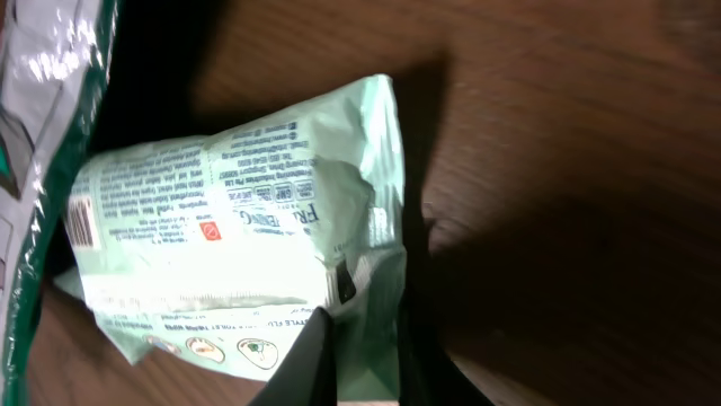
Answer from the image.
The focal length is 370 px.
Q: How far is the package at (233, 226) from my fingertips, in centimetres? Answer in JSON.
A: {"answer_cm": 4.2}
